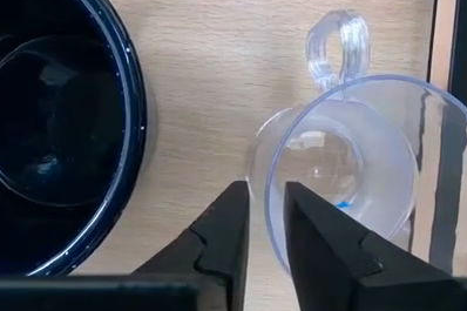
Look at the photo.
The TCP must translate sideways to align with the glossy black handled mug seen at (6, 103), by 0.121 meters to the left.
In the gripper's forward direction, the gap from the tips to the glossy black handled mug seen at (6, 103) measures 0.079 meters.
